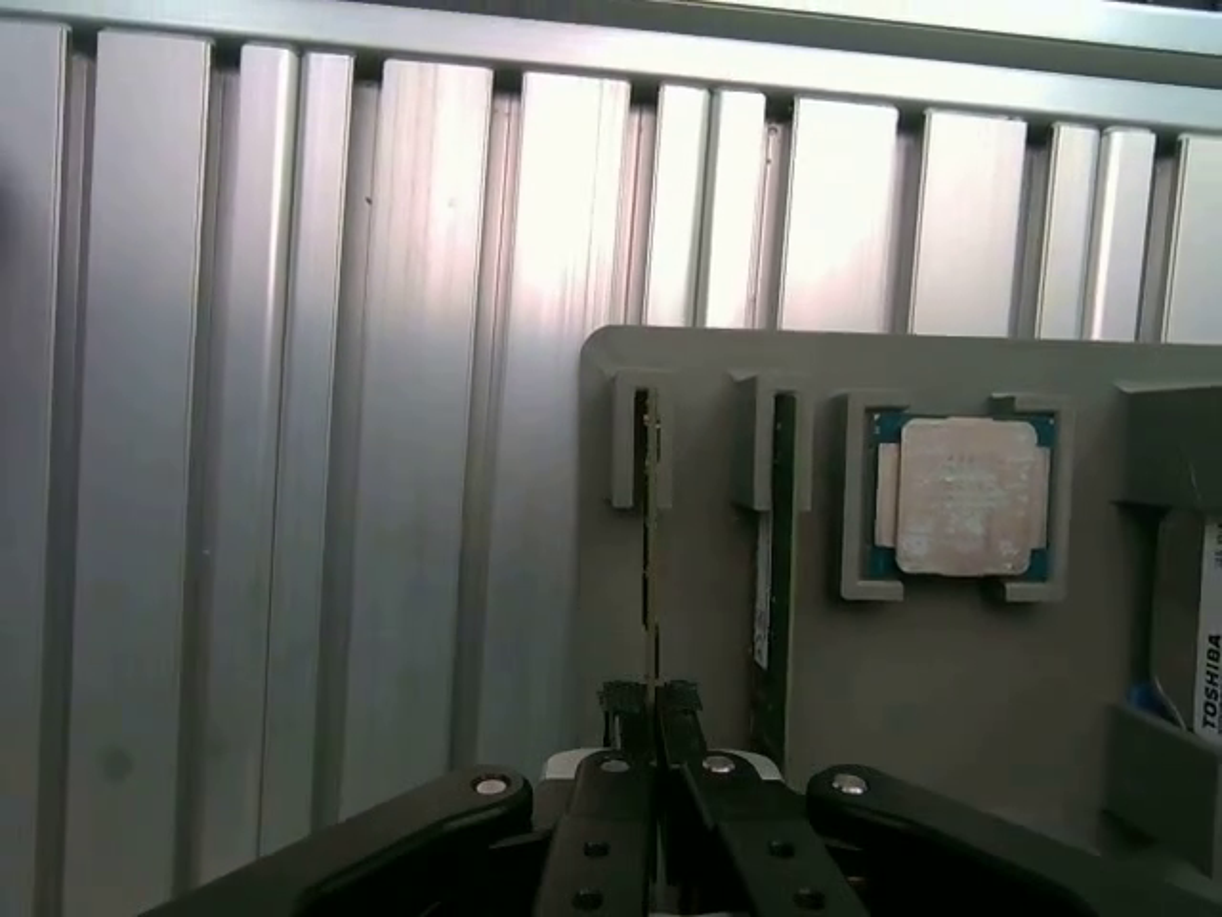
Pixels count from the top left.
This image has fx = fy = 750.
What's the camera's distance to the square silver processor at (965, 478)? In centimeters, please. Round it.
20 cm
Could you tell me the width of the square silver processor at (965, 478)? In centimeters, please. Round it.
5 cm
